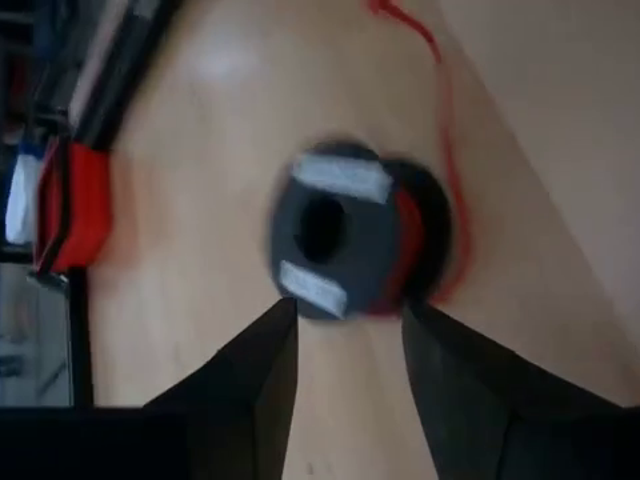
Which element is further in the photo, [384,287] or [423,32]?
[423,32]

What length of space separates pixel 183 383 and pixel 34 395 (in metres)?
4.983

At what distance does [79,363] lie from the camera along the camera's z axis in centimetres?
45.8

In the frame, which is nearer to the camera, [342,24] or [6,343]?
[342,24]

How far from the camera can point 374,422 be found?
0.180 m

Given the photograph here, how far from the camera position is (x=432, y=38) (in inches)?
6.90

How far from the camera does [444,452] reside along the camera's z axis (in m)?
0.082

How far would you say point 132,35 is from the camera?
387 millimetres

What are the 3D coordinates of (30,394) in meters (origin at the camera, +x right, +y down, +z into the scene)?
(-2.800, 1.486, 4.088)

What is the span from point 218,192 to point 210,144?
40 mm

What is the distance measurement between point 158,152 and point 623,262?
353 millimetres

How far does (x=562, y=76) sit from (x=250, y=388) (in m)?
0.137

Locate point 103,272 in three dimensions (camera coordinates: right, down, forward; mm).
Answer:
(-233, 35, 461)

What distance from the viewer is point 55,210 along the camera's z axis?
1.626ft

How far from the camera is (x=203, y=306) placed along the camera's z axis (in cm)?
29.3

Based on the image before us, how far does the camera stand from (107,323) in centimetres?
43.9

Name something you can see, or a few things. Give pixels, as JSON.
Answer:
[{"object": "spool", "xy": [335, 250]}]

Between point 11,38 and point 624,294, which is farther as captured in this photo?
point 11,38
